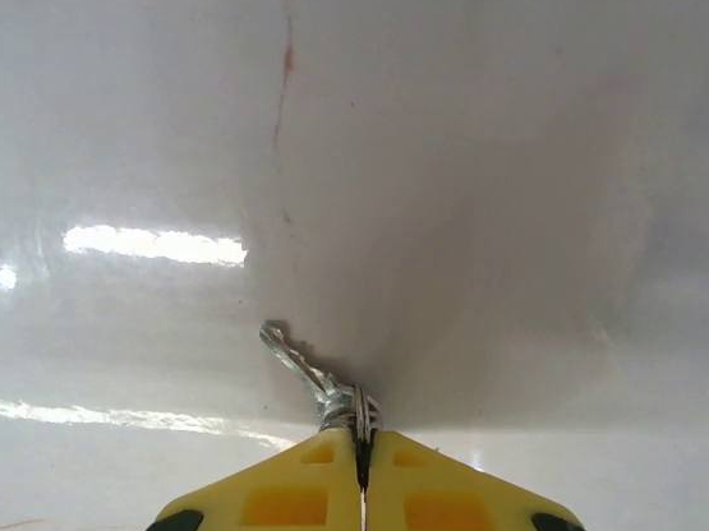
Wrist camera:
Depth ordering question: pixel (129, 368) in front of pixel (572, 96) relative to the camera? nope
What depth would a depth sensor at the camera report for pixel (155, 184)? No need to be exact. The distance from the camera to pixel (155, 184) comes out to 0.08 m.
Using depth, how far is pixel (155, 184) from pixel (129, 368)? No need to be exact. A string stretched from pixel (155, 184) to pixel (129, 368) would measure 0.04 m.
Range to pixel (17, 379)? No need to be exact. The estimated depth of pixel (17, 379) from the camera is 0.10 m.
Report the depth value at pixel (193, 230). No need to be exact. The estimated depth of pixel (193, 230) from the camera is 0.08 m.
